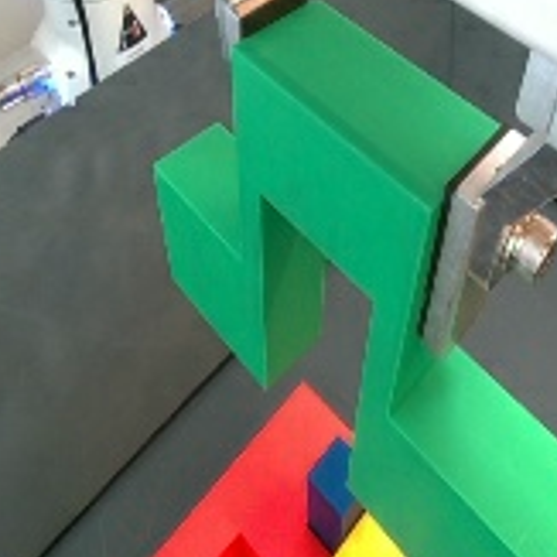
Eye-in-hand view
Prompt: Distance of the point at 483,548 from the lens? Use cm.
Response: 13.8 centimetres

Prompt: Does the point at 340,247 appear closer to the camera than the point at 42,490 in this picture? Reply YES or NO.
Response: YES

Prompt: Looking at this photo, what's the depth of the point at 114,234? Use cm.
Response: 45.1 centimetres

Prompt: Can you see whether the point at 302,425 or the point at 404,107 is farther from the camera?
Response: The point at 302,425

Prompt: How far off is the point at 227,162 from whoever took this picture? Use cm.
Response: 21.4 centimetres

